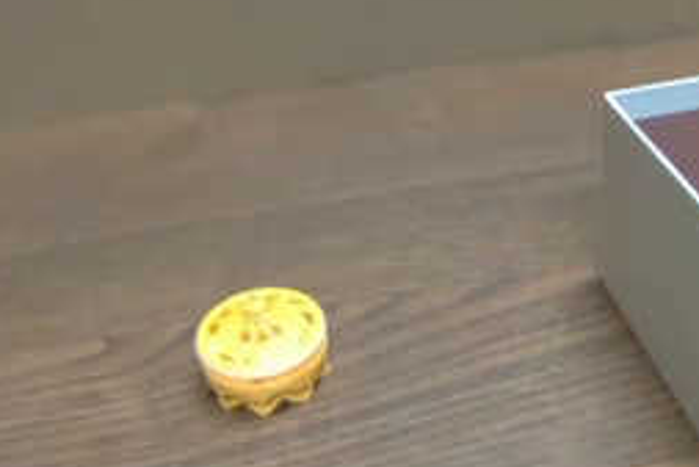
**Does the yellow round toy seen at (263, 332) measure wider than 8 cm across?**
No

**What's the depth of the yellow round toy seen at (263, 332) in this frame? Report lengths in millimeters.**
About 348 mm

